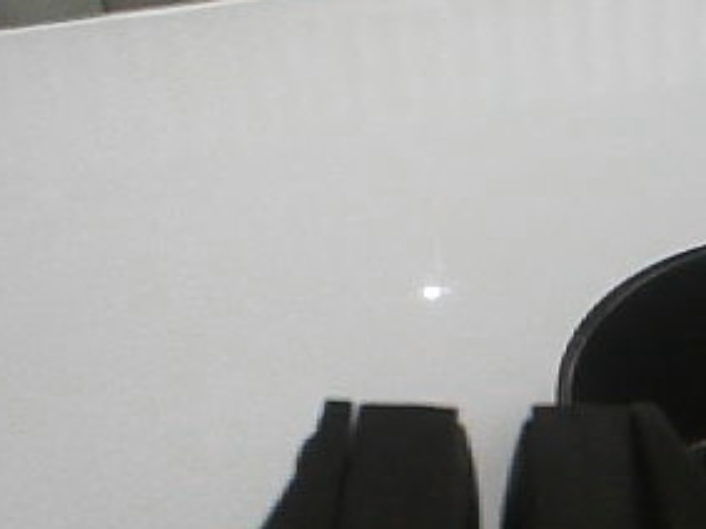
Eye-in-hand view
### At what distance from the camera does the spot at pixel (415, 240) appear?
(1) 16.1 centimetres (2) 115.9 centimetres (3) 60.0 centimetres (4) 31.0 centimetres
3

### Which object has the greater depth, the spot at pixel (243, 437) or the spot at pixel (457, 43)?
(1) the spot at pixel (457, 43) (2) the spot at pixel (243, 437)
1

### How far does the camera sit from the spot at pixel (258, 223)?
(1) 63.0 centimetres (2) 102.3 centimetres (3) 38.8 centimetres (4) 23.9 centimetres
1

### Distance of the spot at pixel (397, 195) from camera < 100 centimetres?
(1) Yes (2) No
1

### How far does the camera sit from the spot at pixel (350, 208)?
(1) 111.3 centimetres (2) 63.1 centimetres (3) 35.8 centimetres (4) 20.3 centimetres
2

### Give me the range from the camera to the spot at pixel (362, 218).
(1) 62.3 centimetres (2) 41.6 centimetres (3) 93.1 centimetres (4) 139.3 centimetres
1

